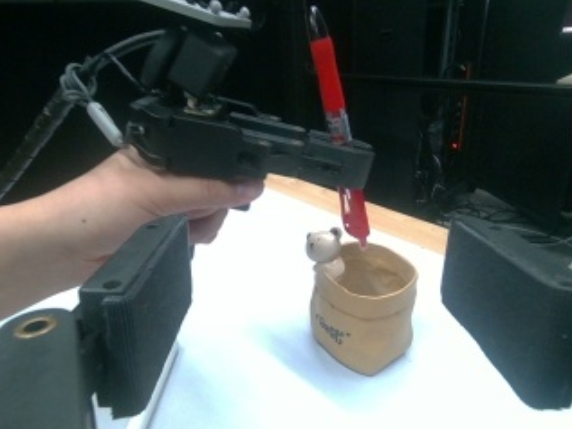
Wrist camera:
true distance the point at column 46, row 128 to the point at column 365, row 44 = 137.5 centimeters
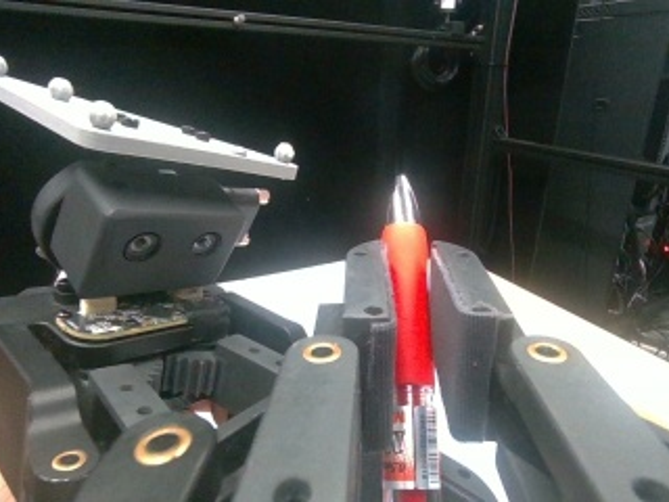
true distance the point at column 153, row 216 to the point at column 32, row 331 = 4.3 centimeters
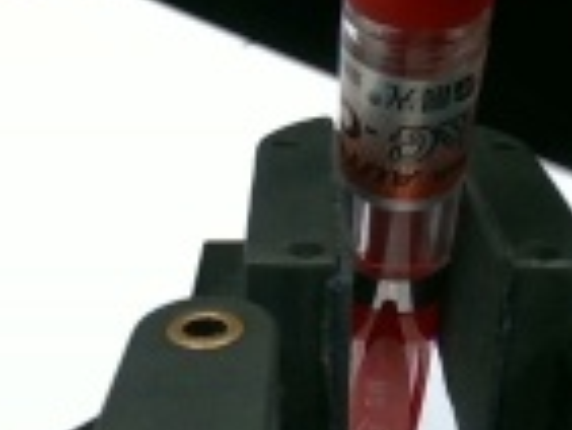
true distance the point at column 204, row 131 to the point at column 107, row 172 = 5.8 centimeters
